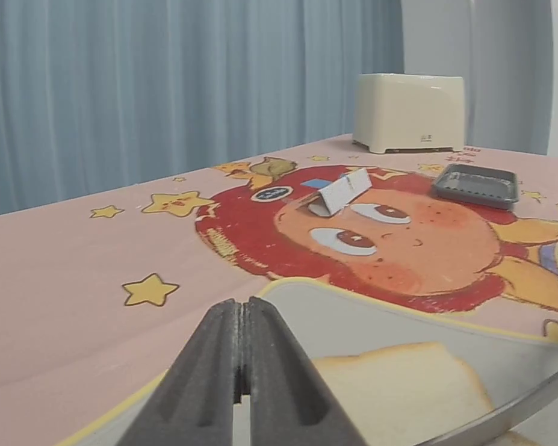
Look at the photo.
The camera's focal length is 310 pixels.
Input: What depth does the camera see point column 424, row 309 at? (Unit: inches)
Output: 7.6 inches
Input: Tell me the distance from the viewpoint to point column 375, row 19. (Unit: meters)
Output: 1.916 meters
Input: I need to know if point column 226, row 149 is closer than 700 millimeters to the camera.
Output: No
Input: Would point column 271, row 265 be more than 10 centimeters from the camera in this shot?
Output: Yes
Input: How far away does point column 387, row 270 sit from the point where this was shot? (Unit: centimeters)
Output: 23.7 centimeters
